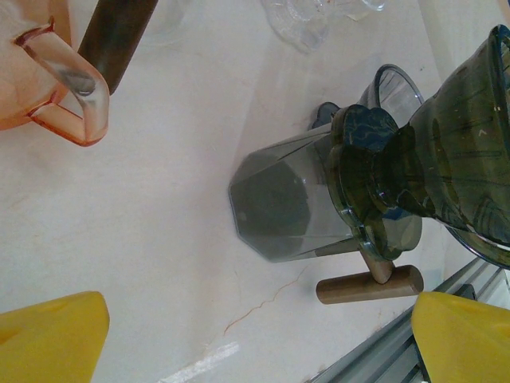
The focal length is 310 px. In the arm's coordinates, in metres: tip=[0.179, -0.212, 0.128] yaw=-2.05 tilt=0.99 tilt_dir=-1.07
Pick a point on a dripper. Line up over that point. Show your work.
Dripper: pixel (466, 151)
Where the gripper would land: (130, 303)
Offset right in the picture ≈ 0.066 m
Offset up in the picture ≈ 0.055 m
Picture right, in the arm's axes = (cos(yaw), sin(yaw)) = (cos(-2.05), sin(-2.05)) = (-0.461, -0.887)
Picture up, in the arm's axes = (-sin(yaw), cos(yaw)) = (0.887, -0.461)
Move = offset right × picture right + offset up × picture up = 0.066 × (-0.461, -0.887) + 0.055 × (0.887, -0.461) = (0.018, -0.084) m
New position = tip + move = (0.179, -0.212) + (0.018, -0.084) = (0.197, -0.296) m
Distance to move = √(0.018² + (-0.084)²) = 0.086 m
Lined up before moving (within 0.02 m)? 0.086 ≥ 0.02, so no
